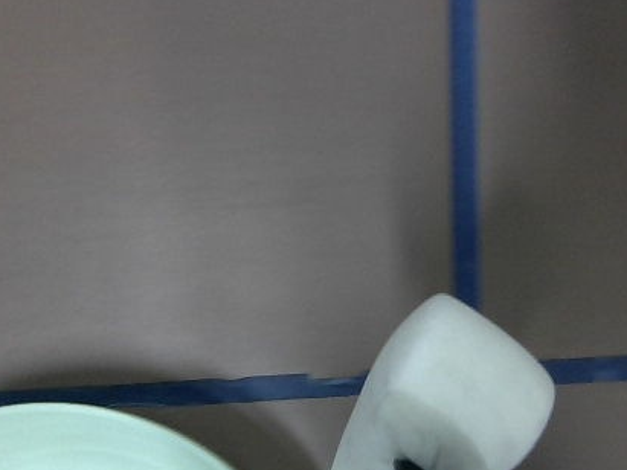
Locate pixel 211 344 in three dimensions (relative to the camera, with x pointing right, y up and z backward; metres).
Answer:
(-0.040, -0.043, -0.283)

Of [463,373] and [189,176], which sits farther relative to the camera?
[189,176]

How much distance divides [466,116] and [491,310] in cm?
7.5

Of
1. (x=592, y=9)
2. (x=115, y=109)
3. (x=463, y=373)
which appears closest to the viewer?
(x=463, y=373)

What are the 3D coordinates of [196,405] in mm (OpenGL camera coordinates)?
(-46, -68, -286)

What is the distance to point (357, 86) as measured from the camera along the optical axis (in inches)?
10.49

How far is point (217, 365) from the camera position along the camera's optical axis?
11.14 inches

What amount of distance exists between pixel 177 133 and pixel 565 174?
148mm

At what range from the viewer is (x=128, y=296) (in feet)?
0.934

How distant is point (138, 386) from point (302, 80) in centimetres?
13.7

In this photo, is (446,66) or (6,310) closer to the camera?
(446,66)

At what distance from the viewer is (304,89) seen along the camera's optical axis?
0.269 meters

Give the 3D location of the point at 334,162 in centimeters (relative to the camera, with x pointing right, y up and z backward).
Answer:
(0.8, 2.8, -27.0)

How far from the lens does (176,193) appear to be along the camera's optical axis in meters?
0.279

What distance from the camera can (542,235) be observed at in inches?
10.36

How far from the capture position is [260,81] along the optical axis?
27.1 centimetres

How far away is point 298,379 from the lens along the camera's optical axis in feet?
0.918

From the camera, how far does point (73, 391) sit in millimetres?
291

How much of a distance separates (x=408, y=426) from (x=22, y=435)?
178 mm

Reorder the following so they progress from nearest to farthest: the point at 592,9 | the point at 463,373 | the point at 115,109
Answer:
the point at 463,373 < the point at 592,9 < the point at 115,109

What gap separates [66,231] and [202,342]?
6.8 cm

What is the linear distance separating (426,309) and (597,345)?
118 mm
